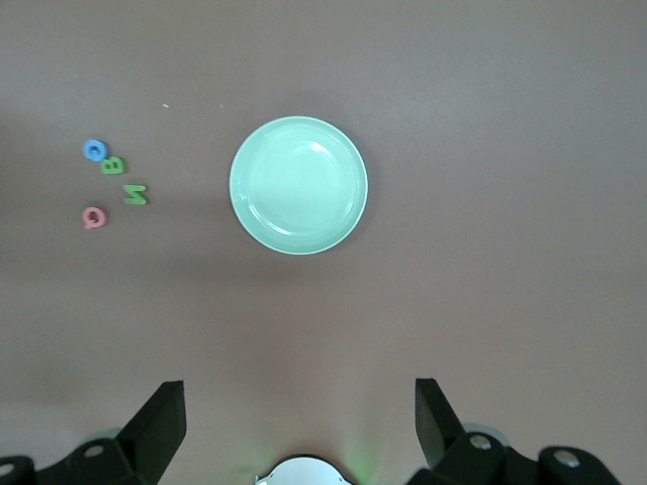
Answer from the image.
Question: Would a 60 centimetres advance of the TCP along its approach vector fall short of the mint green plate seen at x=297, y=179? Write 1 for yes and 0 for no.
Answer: 0

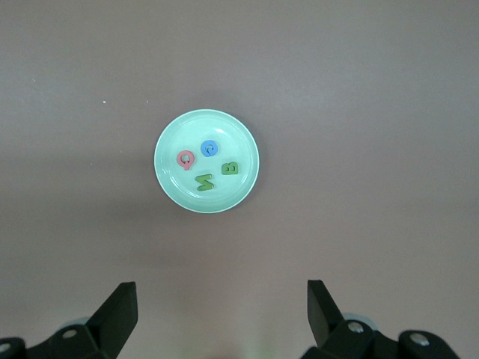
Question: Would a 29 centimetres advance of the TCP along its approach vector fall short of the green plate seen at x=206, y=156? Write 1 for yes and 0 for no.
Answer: 1

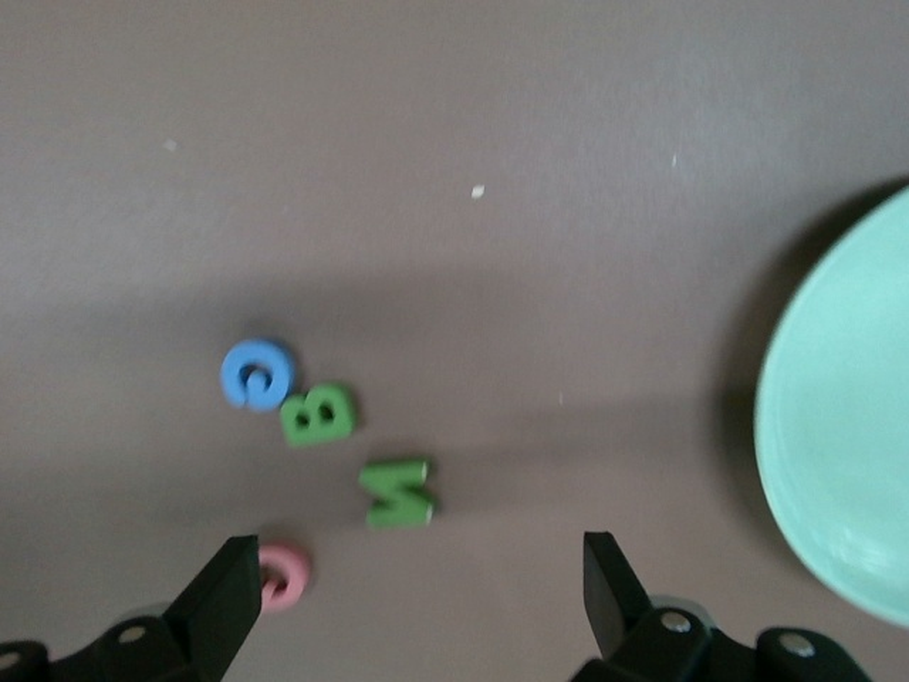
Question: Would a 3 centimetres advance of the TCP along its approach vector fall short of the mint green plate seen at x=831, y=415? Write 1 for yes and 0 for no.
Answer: 1

